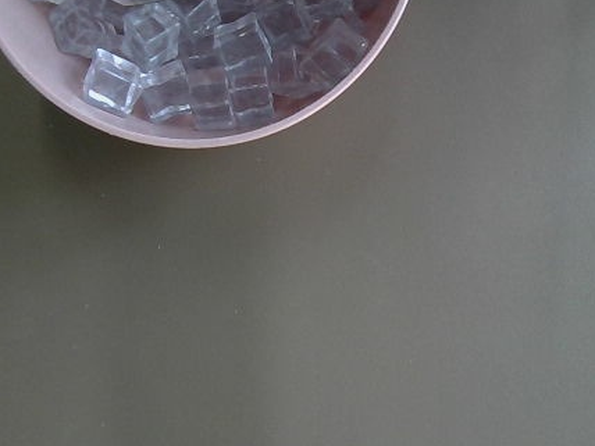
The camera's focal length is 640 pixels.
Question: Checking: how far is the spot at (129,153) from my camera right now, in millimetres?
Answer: 374 mm.

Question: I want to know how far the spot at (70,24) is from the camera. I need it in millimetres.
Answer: 318 mm.

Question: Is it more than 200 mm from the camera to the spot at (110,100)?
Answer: Yes.

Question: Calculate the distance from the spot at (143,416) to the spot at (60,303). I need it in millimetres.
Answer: 81 mm.

